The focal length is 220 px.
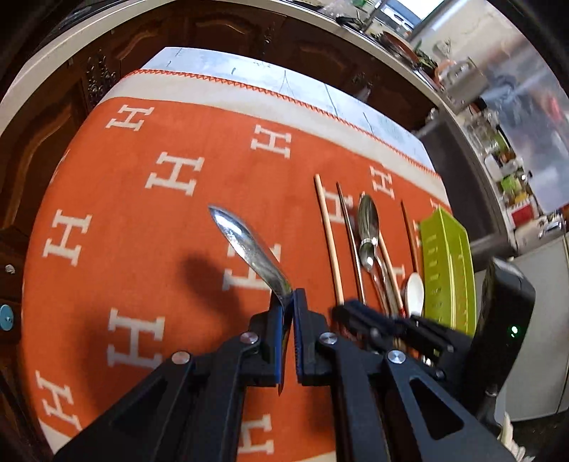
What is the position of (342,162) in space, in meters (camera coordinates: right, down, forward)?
(0.077, -0.102, 0.267)

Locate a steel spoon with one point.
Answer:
[245,245]

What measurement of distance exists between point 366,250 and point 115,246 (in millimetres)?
235

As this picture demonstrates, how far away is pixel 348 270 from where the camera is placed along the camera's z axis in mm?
212

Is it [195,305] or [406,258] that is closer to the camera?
[195,305]

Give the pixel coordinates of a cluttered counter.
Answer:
(498, 149)

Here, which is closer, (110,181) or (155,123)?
(110,181)

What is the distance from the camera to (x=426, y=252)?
27.5 cm

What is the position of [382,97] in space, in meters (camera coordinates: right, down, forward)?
(0.395, -0.572, 0.669)

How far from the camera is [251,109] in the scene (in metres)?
0.240

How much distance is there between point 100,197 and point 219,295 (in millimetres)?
138

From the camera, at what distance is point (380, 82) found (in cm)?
60.8

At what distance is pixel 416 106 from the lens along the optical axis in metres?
0.678

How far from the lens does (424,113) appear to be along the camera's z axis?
2.293 feet

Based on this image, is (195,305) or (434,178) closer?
(195,305)

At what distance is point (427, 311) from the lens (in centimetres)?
23.8

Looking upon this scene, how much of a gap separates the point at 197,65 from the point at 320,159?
25.7 centimetres

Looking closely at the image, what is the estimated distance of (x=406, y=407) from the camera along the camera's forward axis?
0.042 meters

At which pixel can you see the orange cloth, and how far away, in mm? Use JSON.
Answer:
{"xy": [142, 220], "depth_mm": 150}

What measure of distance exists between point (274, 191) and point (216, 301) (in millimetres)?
116
